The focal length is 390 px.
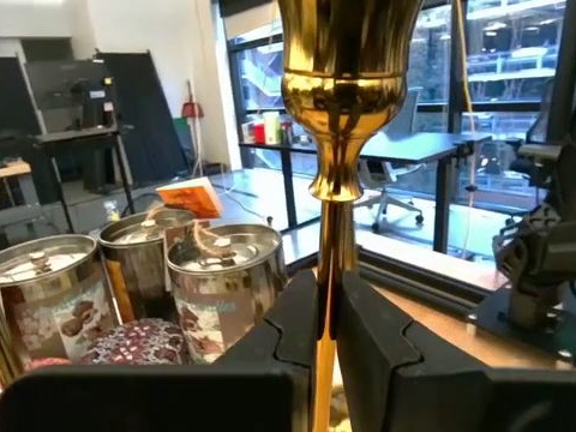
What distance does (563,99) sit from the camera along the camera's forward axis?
0.855 m

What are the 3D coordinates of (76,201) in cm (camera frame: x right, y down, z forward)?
(-189.7, -13.4, 345.4)

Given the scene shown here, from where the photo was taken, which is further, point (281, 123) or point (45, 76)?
point (45, 76)

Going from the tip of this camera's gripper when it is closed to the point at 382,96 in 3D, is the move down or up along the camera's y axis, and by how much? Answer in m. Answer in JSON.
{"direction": "up", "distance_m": 0.045}

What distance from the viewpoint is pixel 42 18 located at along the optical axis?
14.590ft

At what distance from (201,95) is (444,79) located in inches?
121.68

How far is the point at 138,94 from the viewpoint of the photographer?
457.3 centimetres

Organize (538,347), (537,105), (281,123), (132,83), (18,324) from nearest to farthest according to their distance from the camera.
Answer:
(18,324)
(538,347)
(281,123)
(537,105)
(132,83)

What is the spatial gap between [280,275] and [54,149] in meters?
3.376

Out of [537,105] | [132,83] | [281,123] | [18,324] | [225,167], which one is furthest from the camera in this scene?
[225,167]

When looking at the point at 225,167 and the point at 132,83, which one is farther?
the point at 225,167

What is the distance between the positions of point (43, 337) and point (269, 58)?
4.557 metres

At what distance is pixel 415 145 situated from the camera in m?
2.205

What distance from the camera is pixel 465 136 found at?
7.628ft

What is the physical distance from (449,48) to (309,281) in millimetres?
3681

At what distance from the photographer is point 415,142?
7.528ft

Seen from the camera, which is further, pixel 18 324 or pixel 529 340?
pixel 529 340

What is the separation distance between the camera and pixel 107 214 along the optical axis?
3360mm

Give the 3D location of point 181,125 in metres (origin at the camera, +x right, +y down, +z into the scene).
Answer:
(-1.408, -1.201, 5.150)

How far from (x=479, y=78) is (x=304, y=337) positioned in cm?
368.8

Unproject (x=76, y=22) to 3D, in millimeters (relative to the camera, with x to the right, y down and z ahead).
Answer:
(-2560, -2342, 4661)

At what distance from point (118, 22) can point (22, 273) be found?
5.366 meters

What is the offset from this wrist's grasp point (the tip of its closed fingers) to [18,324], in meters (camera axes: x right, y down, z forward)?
(-0.176, 0.047, 0.127)

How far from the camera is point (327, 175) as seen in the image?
92 millimetres

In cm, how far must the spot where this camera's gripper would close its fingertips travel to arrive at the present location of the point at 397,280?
57.6

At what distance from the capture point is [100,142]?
316.3cm

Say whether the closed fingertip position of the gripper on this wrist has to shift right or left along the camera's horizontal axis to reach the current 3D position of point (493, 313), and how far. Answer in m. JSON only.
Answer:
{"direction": "right", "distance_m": 0.266}
